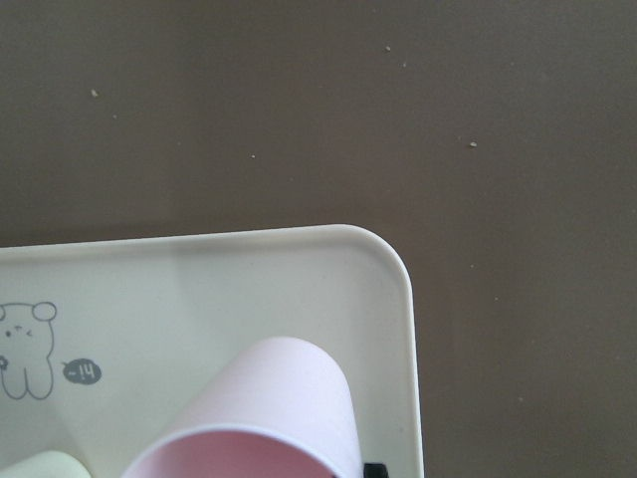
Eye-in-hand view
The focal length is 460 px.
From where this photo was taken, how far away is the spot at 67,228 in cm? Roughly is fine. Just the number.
28
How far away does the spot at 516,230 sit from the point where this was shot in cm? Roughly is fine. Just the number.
21
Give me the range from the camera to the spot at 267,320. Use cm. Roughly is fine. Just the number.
25
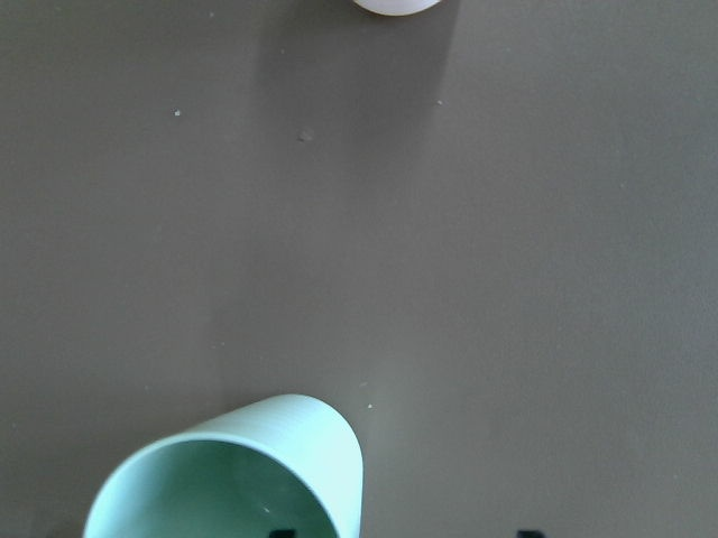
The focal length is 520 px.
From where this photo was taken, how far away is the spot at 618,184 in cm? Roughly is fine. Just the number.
20
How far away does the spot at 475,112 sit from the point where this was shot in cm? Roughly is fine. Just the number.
21
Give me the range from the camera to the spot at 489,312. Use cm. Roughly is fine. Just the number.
21
